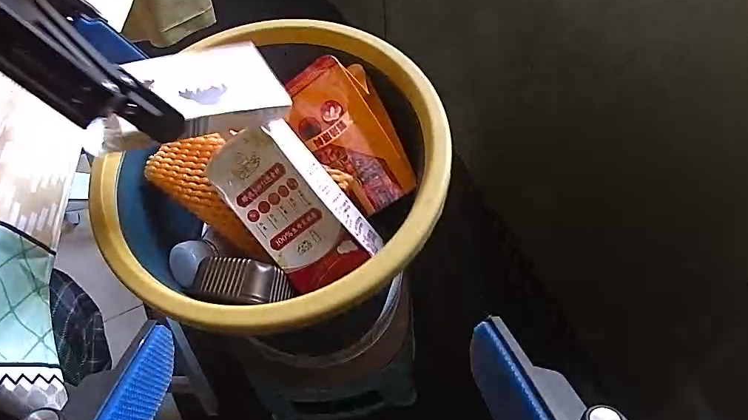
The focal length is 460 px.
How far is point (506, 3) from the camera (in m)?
0.542
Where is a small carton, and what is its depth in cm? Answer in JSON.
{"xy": [265, 173], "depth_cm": 26.2}
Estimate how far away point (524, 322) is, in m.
0.808
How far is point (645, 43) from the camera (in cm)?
35.0
